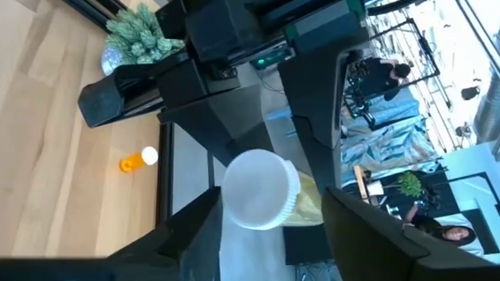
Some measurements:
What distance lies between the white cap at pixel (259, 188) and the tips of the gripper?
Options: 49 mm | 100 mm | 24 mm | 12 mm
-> 12 mm
